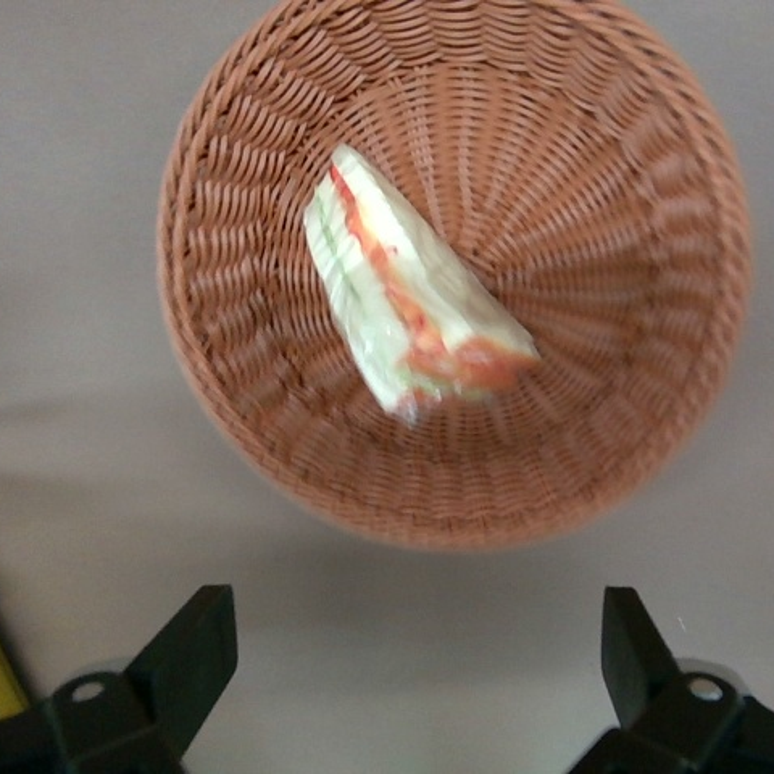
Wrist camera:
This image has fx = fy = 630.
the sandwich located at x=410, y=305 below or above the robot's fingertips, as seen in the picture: above
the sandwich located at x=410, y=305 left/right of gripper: left
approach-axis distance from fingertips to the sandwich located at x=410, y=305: 0.10m
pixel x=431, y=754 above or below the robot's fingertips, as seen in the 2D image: below
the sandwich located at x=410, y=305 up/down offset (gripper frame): 0.07m up
